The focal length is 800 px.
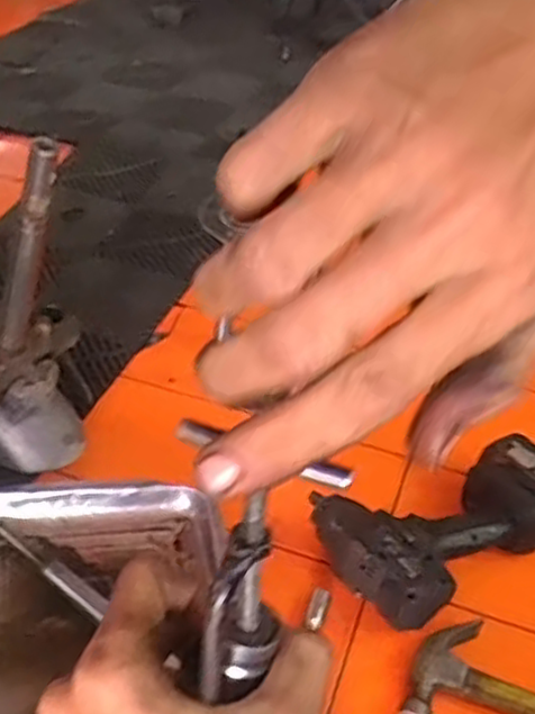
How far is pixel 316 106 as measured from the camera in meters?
0.204

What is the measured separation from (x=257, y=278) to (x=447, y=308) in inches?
1.83

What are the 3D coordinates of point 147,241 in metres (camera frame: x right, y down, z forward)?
(-0.212, -0.200, 1.401)

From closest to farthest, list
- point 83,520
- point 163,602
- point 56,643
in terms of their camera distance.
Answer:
point 163,602 → point 56,643 → point 83,520

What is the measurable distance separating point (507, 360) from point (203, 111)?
6.239ft

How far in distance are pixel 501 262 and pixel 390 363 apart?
0.121 feet

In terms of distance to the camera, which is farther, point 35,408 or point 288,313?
point 35,408

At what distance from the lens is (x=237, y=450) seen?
0.200 metres

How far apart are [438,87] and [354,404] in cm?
7.9

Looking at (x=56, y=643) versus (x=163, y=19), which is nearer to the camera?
(x=56, y=643)

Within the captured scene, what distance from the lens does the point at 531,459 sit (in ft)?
2.989

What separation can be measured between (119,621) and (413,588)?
542 millimetres

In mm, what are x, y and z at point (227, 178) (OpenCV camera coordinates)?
(-11, -45, 206)

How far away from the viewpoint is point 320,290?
189mm

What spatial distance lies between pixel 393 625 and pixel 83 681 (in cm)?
57.9

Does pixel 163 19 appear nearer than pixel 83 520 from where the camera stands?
No

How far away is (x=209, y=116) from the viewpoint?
2.045 m

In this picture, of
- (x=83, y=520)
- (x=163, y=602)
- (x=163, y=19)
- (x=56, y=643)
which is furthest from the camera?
(x=163, y=19)

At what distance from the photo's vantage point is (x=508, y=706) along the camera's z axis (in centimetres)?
72.4

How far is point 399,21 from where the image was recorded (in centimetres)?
21.6

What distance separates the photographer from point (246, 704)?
0.844ft

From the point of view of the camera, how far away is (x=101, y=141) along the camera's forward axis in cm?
172.3

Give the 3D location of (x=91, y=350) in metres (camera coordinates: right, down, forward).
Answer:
(-0.249, -0.009, 1.107)
